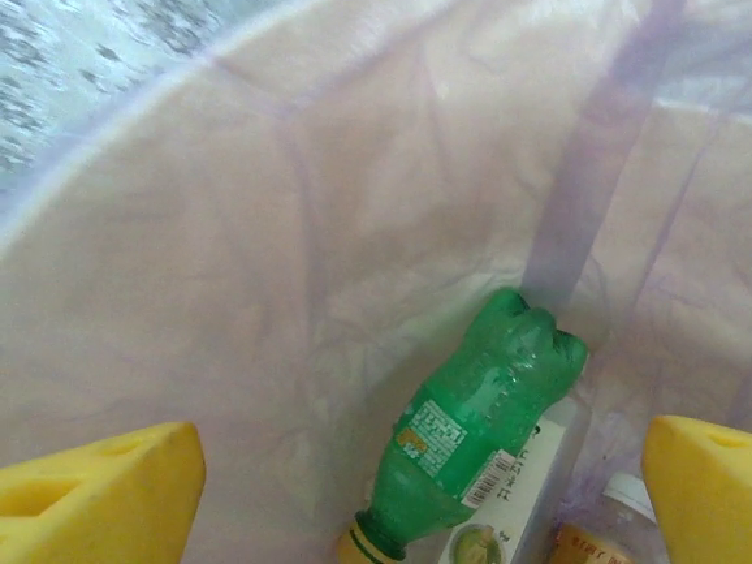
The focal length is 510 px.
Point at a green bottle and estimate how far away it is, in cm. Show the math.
Pixel: (461, 433)
Edges: (406, 408), (499, 479)
Size in the image = sqrt((499 - 406)^2 + (479 - 408)^2) = 117 px
True size ≈ 5.7 cm
Depth = focal length * true size / size in the image = 510 * 5.7 / 117 = 24.8 cm
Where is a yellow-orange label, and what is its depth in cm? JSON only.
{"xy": [570, 543], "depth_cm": 28.2}
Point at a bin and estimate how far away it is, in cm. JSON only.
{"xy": [582, 121], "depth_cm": 15.3}
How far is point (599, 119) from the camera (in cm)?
15.2
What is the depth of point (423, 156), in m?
0.161
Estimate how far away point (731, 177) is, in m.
0.156
